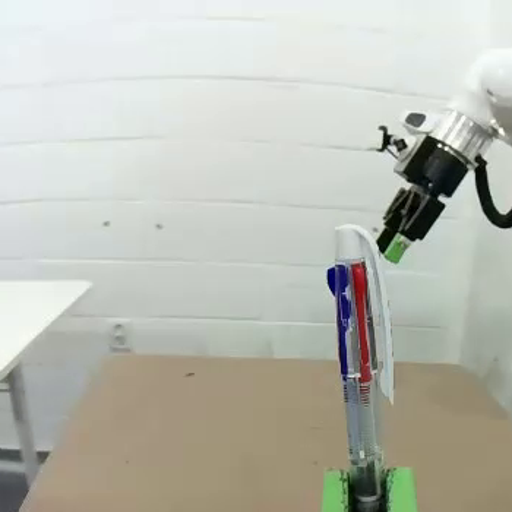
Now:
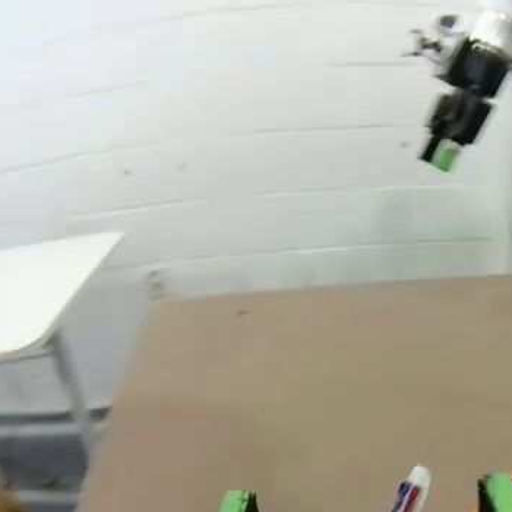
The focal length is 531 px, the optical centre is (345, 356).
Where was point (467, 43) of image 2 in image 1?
[428, 142]
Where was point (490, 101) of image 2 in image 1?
[445, 200]
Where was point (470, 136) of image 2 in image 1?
[421, 232]
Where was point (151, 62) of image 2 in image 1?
[141, 120]
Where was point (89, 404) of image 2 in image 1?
[38, 446]
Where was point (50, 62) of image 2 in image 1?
[47, 104]
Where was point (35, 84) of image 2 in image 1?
[30, 123]
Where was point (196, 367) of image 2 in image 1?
[141, 420]
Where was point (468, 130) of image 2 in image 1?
[419, 227]
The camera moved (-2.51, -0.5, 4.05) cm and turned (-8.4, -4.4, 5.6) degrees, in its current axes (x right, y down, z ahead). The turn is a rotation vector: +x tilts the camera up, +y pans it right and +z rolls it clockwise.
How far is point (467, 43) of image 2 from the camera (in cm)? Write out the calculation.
Match in image 1: (428, 142)
Lens distortion: too large to triangulate
Depth by eye: about 55.0 cm
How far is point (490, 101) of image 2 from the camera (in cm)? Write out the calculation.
Match in image 1: (445, 200)
Lens distortion: too large to triangulate
Depth by eye: about 58.2 cm
